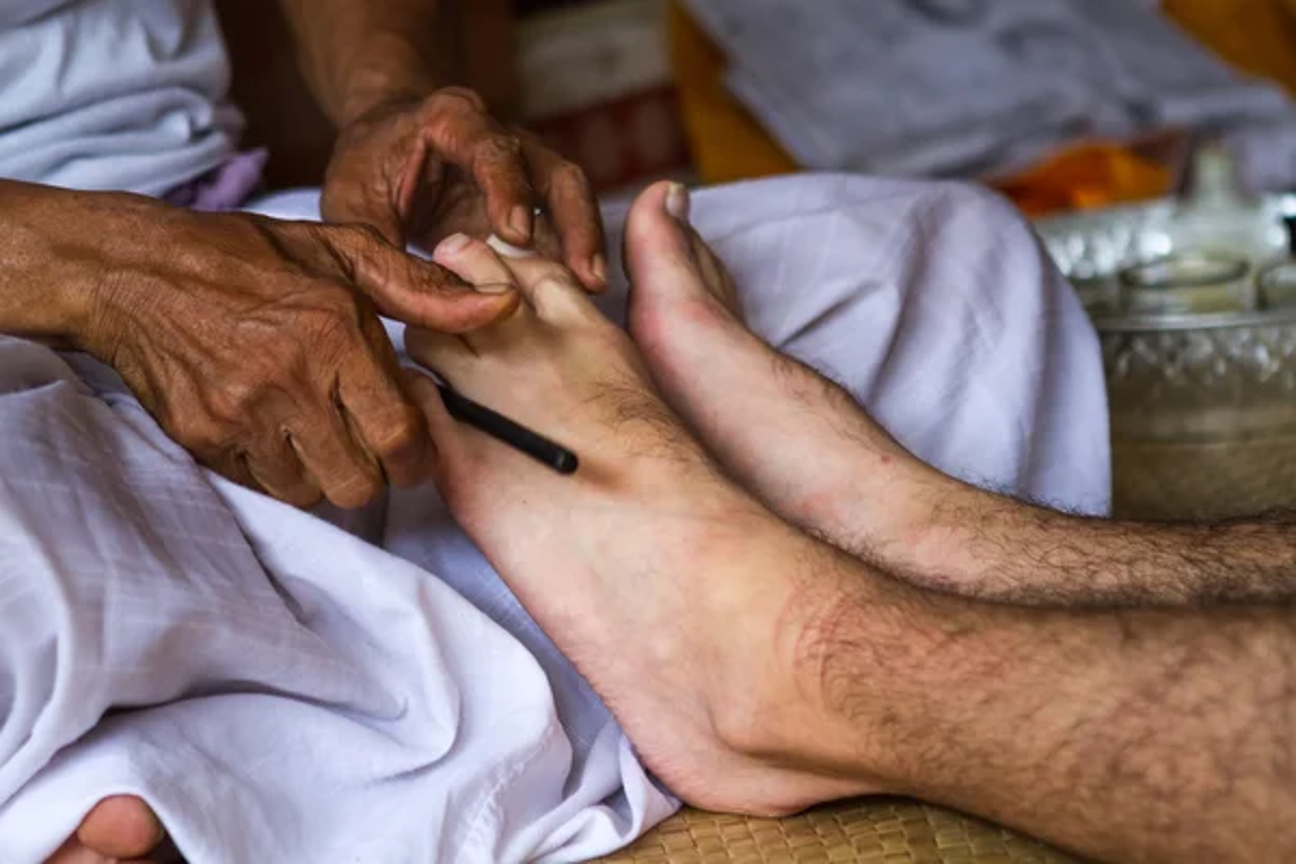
**Ignore everything else; how wide is the black wooden stick @ [508, 433]?**
roughly 0.8 cm

**Depth of the black wooden stick @ [508, 433] from the viewer?**
roughly 101.3 cm

